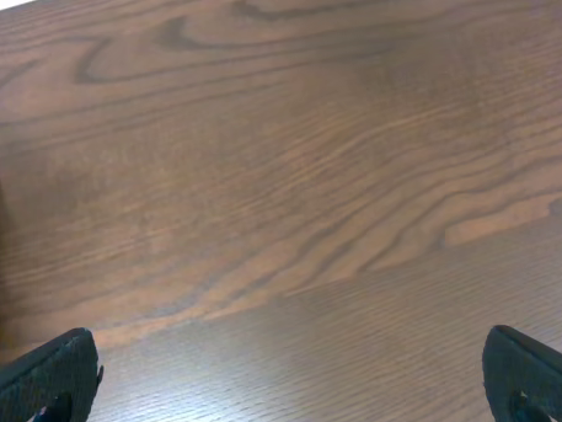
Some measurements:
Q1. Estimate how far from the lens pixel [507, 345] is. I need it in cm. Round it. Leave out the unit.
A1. 8

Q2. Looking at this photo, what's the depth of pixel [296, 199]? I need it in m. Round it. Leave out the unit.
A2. 0.36

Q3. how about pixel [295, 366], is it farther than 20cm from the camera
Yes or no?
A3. Yes.

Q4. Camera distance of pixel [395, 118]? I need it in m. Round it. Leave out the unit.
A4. 0.37

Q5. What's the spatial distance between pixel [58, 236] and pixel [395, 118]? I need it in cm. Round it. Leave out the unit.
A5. 33

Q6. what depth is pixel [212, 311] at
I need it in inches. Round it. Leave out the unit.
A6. 14

